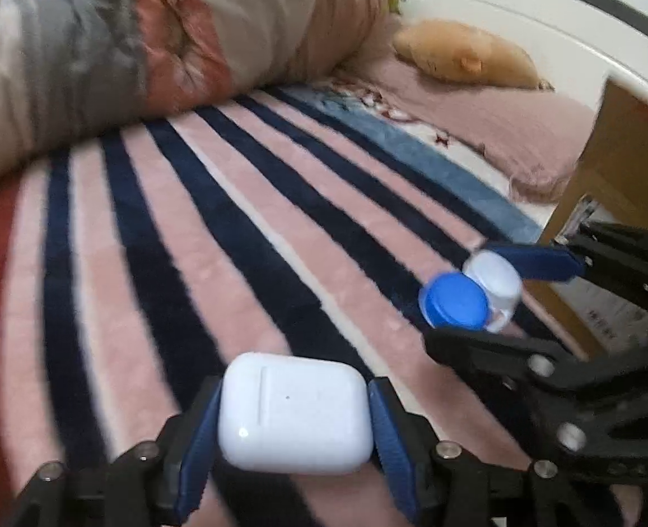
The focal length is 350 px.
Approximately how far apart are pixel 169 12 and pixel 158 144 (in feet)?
0.609

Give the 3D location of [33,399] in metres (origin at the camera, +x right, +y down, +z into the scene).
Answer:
(-0.154, 0.069, 0.123)

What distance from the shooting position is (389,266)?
235mm

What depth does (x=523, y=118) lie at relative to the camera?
1.206 ft

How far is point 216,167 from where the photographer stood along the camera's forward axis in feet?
1.029

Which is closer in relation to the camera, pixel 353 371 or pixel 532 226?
pixel 353 371

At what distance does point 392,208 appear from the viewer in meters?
0.289

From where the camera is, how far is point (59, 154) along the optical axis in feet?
1.057

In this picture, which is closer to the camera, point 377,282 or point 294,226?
point 377,282

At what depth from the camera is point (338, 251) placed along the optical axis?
238 mm

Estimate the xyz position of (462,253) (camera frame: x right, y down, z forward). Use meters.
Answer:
(0.110, -0.009, 0.257)

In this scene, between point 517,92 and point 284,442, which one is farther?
point 517,92

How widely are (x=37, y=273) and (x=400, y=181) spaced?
330mm

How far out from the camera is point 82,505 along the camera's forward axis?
5.2cm

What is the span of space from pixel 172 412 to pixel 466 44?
556 millimetres

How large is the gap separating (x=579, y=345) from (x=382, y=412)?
20.9 centimetres

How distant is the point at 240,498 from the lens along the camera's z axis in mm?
116

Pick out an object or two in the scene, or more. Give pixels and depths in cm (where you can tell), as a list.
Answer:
- striped blanket (130, 281): 19.6 cm
- cardboard box (611, 173)
- white earbud case (293, 423): 9.3 cm
- rolled quilt (102, 44): 27.5 cm
- tan plush toy (466, 56): 40.2 cm
- pink pillow (494, 129): 38.6 cm
